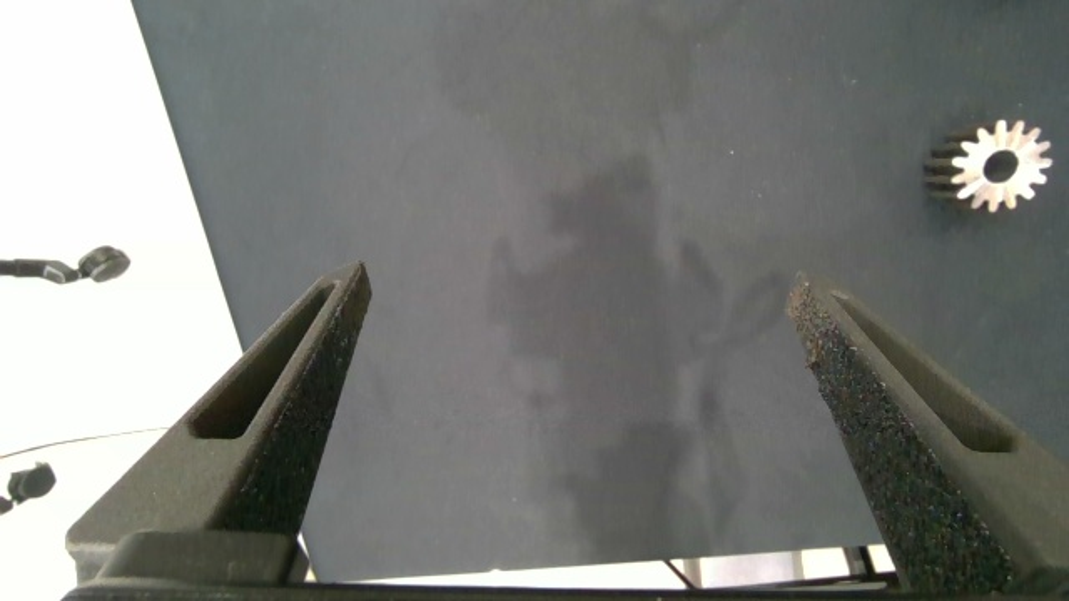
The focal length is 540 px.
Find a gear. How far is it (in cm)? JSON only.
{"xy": [989, 161], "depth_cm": 26.4}
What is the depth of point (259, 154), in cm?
32.6
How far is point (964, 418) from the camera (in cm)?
8.5
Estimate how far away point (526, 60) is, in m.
0.296
